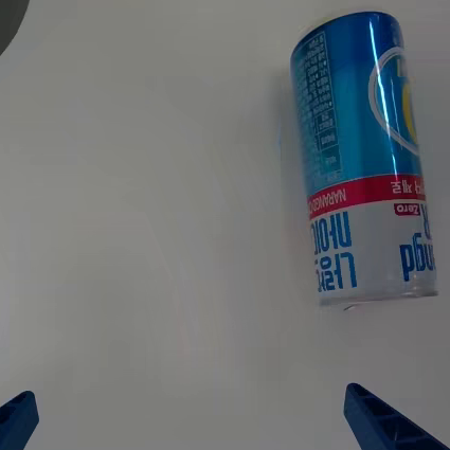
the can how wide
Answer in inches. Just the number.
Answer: 2.0
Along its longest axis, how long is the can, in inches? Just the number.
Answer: 5.0
